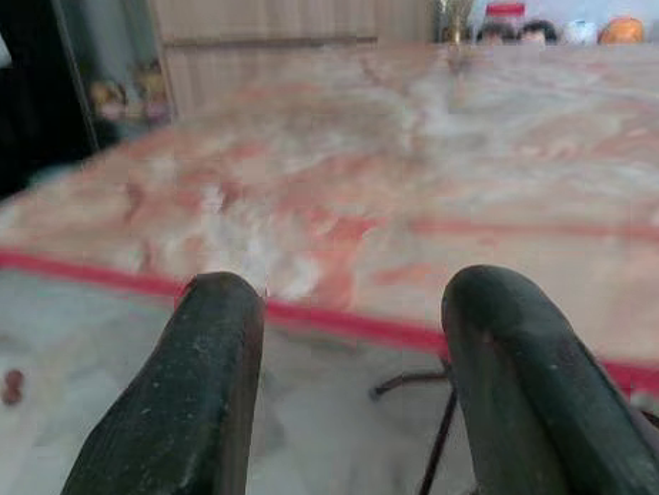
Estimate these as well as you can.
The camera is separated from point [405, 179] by fifty centimetres.
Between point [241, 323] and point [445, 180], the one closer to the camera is point [241, 323].
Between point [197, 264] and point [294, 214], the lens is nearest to point [197, 264].
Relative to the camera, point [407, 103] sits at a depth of seventy-two centimetres.
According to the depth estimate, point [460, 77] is eighty-four centimetres from the camera.
